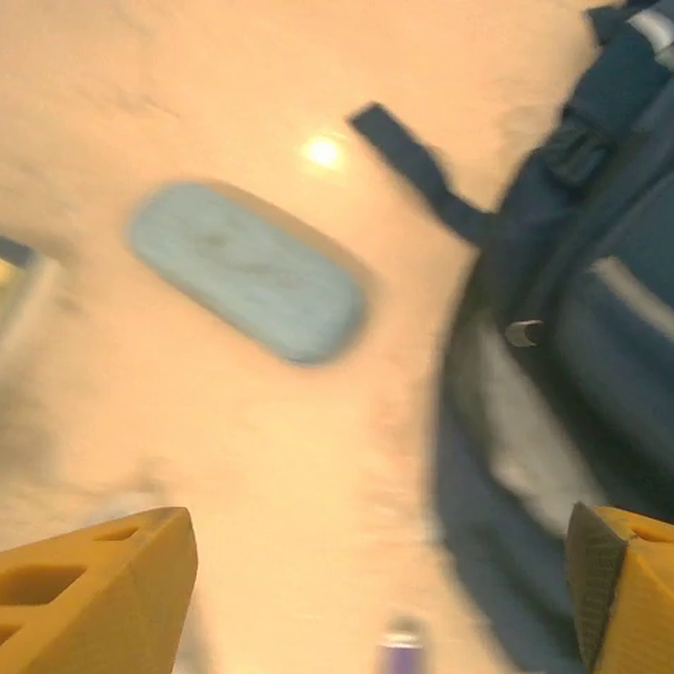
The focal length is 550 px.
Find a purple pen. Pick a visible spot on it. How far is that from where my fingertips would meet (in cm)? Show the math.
Where the fingertips would meet: at (384, 533), depth: about 9.4 cm
Purple pen: at (403, 642), depth: about 27.0 cm
Ahead = object depth - fingertip depth = 27.0 - 9.4 = 17.6 cm
Right of the fingertips: about 1.1 cm
Down from the fingertips: about 11.8 cm
Straight-line distance = sqrt(ahead^2 + right^2 + down^2) = sqrt(17.6^2 + 1.1^2 + 11.8^2) = 21.2 cm
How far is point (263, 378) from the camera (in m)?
0.33
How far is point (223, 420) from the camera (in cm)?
31.9
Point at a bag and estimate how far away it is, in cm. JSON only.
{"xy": [638, 364], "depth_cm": 23.6}
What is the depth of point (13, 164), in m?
0.40
